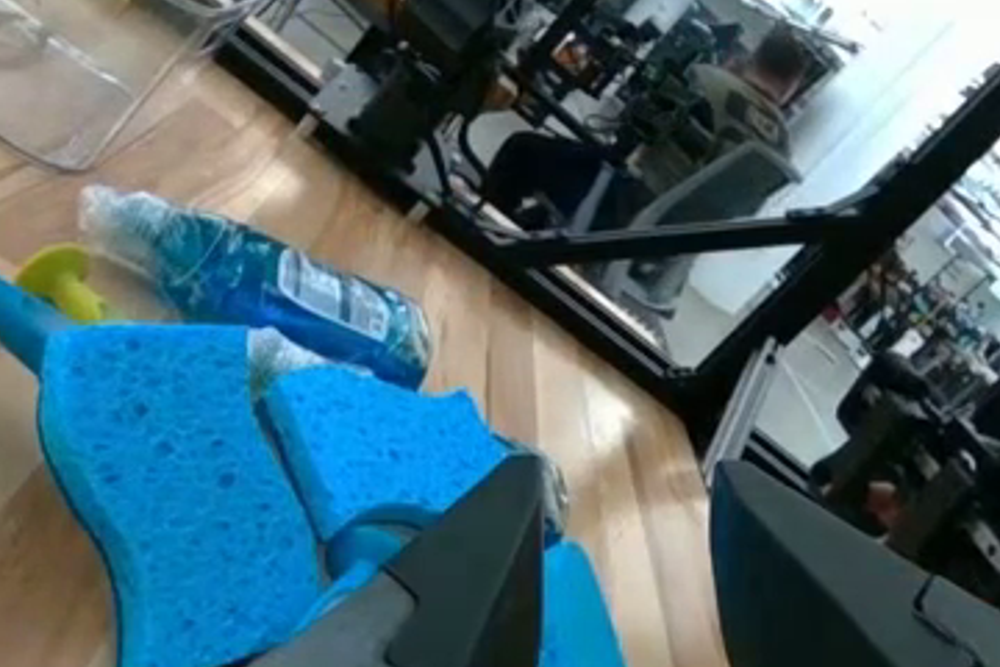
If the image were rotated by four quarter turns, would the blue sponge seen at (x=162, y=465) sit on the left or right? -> Left.
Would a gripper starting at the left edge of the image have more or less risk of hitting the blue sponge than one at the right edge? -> More.
